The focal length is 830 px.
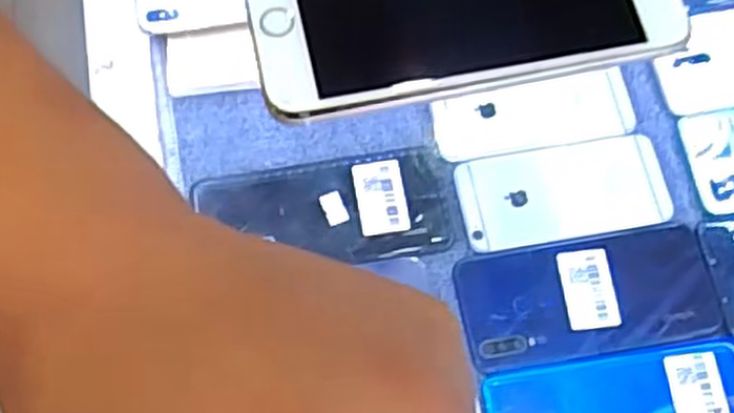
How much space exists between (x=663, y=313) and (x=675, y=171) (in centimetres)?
10.4

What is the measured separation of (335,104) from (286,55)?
0.023 m

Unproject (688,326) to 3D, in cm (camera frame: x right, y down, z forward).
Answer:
(19.6, 7.4, 51.2)

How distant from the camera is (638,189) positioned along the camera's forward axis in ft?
1.820

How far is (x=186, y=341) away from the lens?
0.153m

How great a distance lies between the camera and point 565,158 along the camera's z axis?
561mm

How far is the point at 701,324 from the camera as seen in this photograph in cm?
51.4

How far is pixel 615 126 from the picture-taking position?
0.569m

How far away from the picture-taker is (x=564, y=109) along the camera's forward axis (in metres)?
0.568

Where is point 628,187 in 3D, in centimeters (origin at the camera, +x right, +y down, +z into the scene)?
(17.1, -1.2, 55.4)

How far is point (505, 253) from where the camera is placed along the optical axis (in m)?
0.531

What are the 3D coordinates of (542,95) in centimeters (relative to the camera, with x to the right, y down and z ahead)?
(11.7, -7.4, 56.8)

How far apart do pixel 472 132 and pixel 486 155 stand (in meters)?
0.018

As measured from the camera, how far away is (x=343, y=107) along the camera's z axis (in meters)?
0.258

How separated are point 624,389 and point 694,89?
0.214 meters

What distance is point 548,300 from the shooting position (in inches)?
20.38

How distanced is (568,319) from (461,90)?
0.289 meters

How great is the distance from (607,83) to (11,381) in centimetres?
48.2
